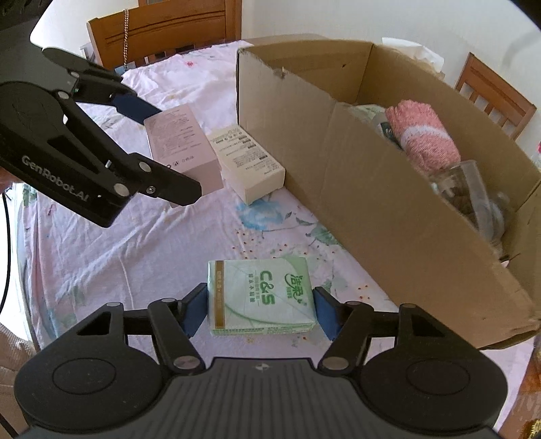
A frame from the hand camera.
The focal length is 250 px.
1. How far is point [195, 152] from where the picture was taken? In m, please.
Approximately 0.147 metres
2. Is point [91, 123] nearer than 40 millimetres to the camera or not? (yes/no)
No
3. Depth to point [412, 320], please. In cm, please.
Approximately 7.7 centimetres
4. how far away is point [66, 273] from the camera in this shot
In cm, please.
Approximately 16.9 centimetres
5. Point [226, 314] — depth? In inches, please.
Approximately 4.9 inches
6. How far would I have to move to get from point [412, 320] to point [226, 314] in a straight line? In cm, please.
Approximately 8.9 centimetres
